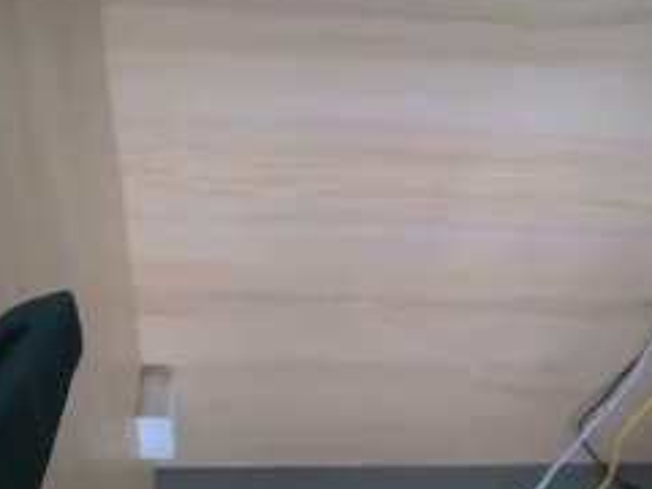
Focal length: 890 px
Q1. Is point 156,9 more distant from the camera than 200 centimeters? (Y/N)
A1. N.

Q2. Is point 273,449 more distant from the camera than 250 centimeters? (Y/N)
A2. N.

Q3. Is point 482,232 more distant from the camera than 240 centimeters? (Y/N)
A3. N.

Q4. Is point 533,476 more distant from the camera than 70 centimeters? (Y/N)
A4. Y.

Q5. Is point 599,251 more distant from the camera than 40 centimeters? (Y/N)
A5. Y.

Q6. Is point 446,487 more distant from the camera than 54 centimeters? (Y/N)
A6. Y.

